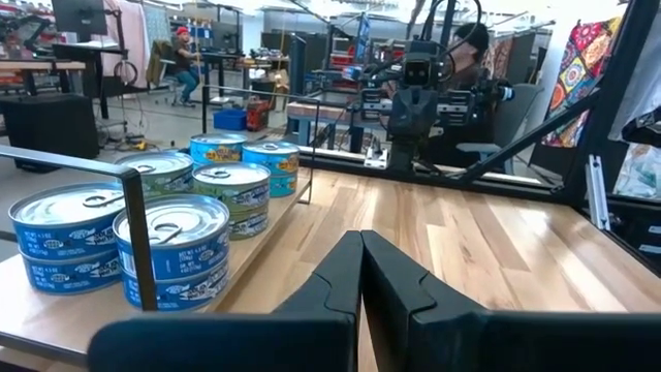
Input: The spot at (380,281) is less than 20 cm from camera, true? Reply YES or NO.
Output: YES
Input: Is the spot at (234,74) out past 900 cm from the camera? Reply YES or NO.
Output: NO
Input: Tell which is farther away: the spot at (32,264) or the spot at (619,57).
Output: the spot at (619,57)
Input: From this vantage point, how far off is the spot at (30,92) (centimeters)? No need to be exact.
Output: 310 cm
